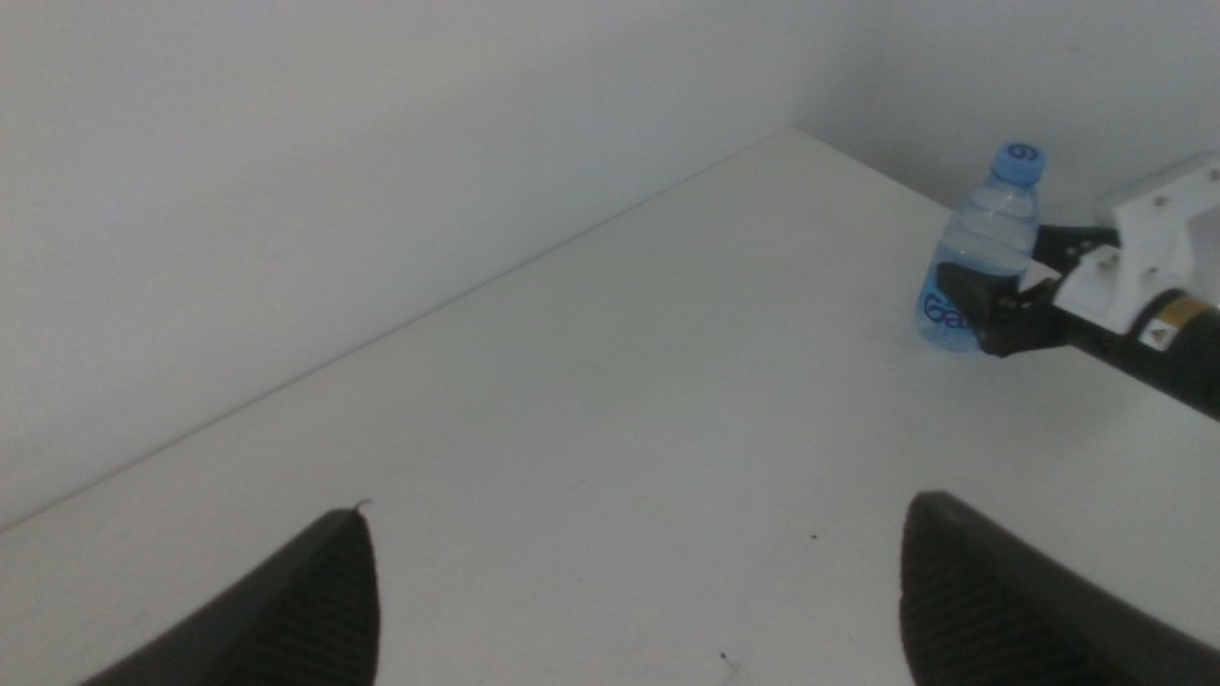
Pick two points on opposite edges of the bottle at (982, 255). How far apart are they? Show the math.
Actual size: about 16.7 cm
Edges: (938, 345), (1036, 147)
Size in the image = sqrt((1036 - 938)^2 + (345 - 147)^2) = 221 px
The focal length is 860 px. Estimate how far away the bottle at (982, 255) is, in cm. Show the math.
Distance = focal length * actual size / size in the image = 860 * 16.7 / 221 = 65.0 cm
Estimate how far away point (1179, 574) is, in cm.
53.9
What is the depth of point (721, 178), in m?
0.863
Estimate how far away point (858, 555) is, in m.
0.552
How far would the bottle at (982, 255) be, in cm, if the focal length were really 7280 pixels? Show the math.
Distance = focal length * actual size / size in the image = 7280 * 16.7 / 221 = 550.1 cm
